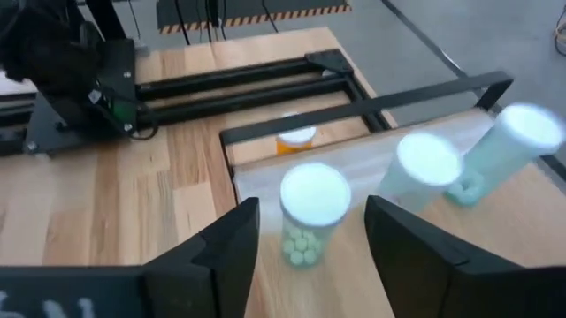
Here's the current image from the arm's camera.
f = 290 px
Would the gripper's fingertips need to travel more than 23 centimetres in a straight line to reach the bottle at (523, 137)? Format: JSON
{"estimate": false}
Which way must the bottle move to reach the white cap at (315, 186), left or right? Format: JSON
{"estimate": "left"}
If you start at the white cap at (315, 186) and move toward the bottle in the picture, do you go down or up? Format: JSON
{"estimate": "up"}
